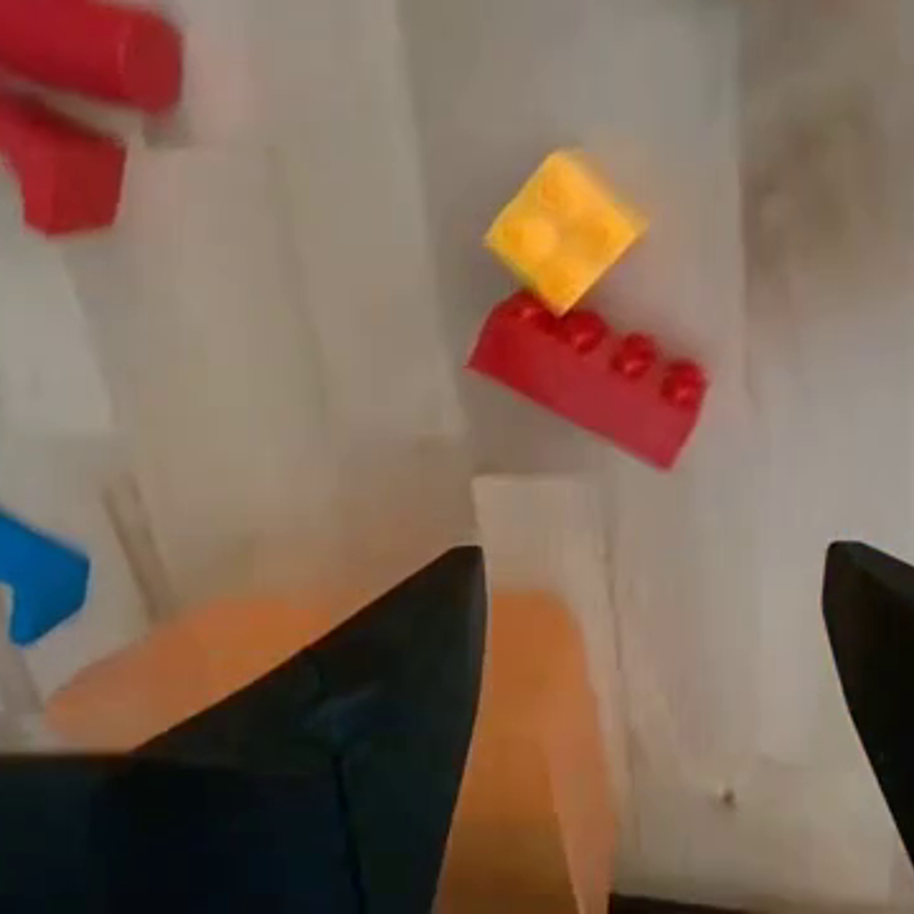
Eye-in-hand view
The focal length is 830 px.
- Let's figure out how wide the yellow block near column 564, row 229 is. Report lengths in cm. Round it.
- About 3 centimetres.
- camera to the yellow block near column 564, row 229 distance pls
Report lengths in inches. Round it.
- About 9 inches.
